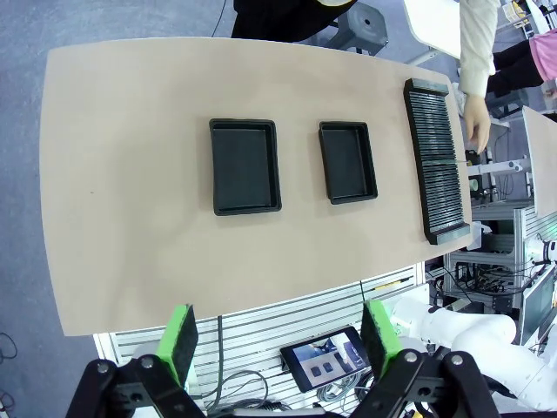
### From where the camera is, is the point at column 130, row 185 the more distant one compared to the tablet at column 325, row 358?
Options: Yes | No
No

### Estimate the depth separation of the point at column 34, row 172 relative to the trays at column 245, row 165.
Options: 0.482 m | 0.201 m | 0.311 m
0.482 m

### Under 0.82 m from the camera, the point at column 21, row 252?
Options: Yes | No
No

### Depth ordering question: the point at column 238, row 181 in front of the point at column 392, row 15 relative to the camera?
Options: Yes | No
Yes

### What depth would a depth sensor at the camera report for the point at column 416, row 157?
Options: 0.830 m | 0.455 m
0.830 m

